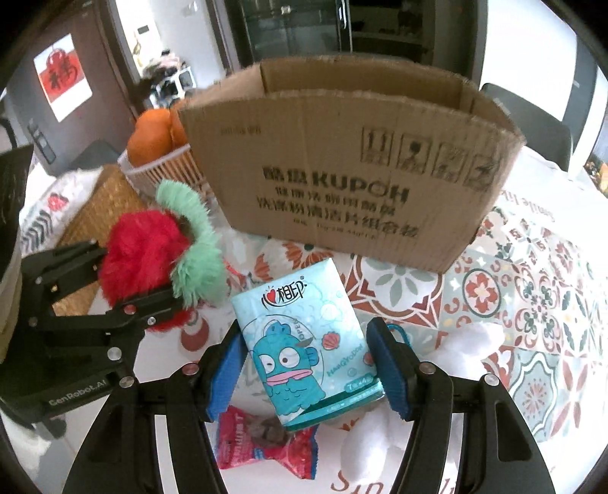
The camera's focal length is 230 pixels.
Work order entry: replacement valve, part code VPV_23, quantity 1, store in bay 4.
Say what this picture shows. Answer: A black gripper is holding a light blue cartoon packet over a cluttered table with a cardboard box on it.
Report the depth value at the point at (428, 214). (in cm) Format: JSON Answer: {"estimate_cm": 15.7}
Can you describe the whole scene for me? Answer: A black gripper with blue pads holds a light blue packet with a cartoon character on it above a table with a tile-patterned cover. Behind it are an open cardboard box, a basket with orange fruit, and fluffy red and green items, with a red packet and a white plush-looking object nearby. Further back there is a dark door with a red and white poster, and a dark glass-fronted cabinet.
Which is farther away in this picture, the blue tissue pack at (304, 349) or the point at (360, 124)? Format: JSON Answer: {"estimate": "point at (360, 124)"}
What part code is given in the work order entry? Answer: VPV_23
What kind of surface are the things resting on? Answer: They are on a table with a white cover printed with a colorful patterned-tile design.
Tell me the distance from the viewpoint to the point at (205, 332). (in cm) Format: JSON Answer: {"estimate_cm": 20.8}
